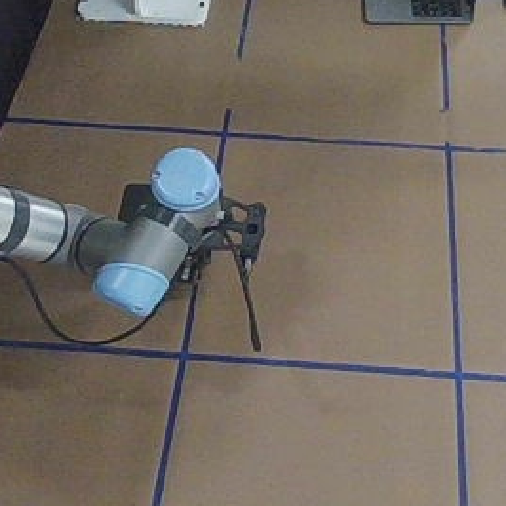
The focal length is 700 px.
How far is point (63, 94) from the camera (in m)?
1.305
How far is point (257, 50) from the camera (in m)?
1.373
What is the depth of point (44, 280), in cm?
109.3
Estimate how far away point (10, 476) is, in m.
0.932
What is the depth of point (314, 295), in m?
1.076
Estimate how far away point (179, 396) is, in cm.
99.0
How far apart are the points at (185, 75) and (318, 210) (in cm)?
39.3
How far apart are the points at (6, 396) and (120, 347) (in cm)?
16.6
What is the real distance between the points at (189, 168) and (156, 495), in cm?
44.6
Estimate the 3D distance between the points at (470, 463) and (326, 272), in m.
0.338
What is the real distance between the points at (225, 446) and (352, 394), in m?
0.188
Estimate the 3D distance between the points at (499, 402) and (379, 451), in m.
0.182
